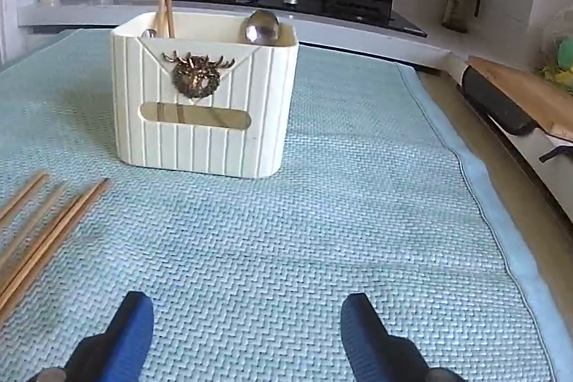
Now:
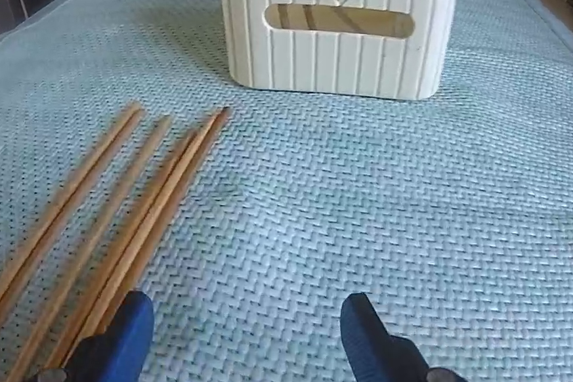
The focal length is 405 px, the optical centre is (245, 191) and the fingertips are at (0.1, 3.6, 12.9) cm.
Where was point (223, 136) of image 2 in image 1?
[101, 199]
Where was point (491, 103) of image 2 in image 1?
[325, 180]
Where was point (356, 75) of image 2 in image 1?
[208, 158]
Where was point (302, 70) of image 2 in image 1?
[167, 153]
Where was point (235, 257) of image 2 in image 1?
[92, 279]
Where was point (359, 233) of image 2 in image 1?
[182, 270]
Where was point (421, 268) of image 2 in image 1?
[224, 296]
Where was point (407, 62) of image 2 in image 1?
[246, 148]
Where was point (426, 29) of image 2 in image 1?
[261, 123]
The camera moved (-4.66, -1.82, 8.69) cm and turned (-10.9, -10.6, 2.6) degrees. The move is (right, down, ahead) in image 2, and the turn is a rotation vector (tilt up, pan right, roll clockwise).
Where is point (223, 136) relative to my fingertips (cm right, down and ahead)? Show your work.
Same point in image 1: (101, 199)
Lens distortion: too large to triangulate
Depth ≈ 25.0 cm
Right of the camera = (x − centre x) × depth ÷ focal length = (223 − 245) × 25.0 ÷ 405 = -1.4 cm
Down from the camera = (y − centre y) × depth ÷ focal length = (136 − 191) × 25.0 ÷ 405 = -3.4 cm
From the fingertips = (right, down, depth) − fingertips = (-1.4, -3.4, 25.0) − (0.1, 3.6, 12.9) = (-1.5, -7.0, 12.1) cm
Between the fingers? no
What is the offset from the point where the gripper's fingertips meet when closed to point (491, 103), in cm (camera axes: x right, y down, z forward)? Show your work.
Same point in image 1: (325, 180)
Lens distortion: too large to triangulate
Depth ≈ 26.2 cm
Right of the camera ≈ 18.8 cm
Down from the camera ≈ -6.8 cm
From the fingertips = (right, down, depth) − fingertips = (18.8, -6.8, 26.2) − (0.1, 3.6, 12.9) = (18.7, -10.4, 13.3) cm
Between the fingers? no
